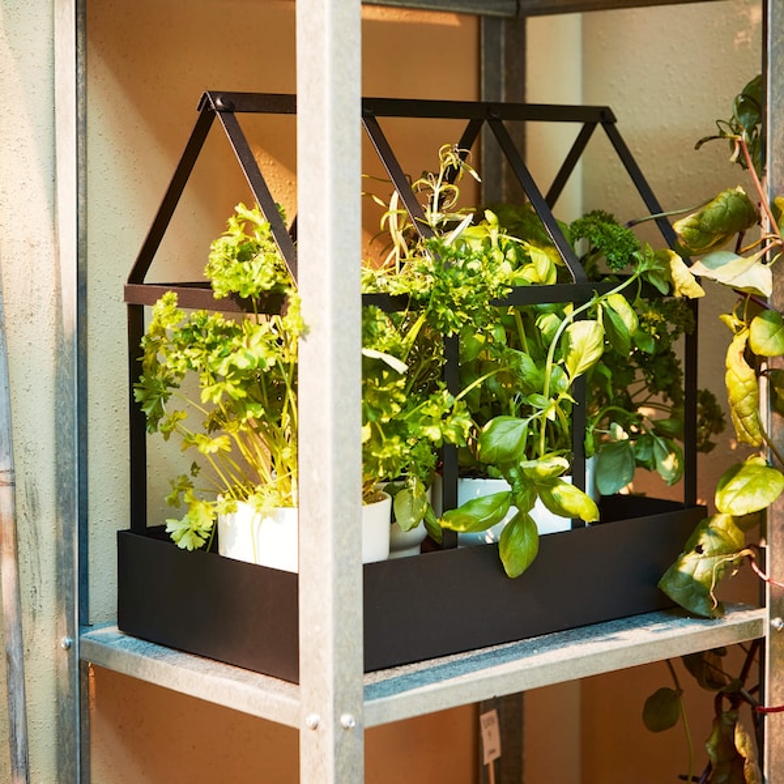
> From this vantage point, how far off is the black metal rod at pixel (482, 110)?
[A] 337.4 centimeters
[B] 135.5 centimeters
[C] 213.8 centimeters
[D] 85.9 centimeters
[B]
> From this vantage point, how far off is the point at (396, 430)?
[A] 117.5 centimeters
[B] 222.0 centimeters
[A]
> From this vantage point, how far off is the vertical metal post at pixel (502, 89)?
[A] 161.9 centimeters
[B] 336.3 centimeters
[A]
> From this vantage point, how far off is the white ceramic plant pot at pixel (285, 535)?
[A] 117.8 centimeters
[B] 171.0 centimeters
[A]
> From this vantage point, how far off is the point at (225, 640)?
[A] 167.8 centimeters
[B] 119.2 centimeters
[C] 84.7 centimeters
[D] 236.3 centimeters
[B]
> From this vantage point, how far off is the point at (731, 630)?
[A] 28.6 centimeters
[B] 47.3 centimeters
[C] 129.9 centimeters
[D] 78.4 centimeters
[C]
